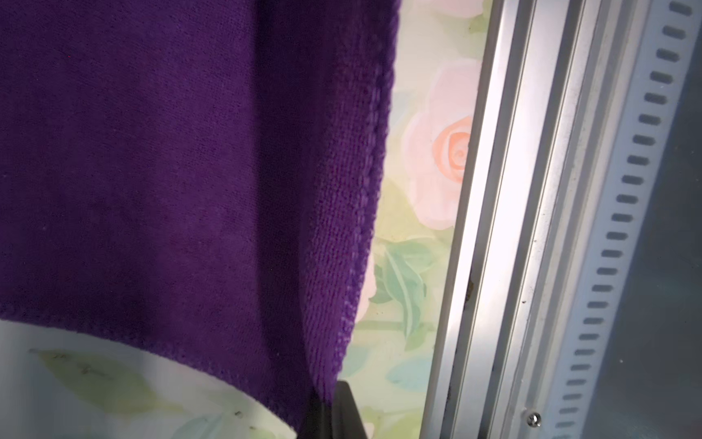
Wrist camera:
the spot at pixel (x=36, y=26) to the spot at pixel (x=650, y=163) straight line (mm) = 311
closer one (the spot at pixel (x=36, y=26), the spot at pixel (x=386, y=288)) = spot at pixel (x=36, y=26)
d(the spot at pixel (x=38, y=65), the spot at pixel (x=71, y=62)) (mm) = 10
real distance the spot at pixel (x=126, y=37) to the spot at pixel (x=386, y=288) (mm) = 150
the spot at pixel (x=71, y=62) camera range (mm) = 90
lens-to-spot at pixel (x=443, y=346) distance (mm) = 170
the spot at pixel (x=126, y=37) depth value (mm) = 92
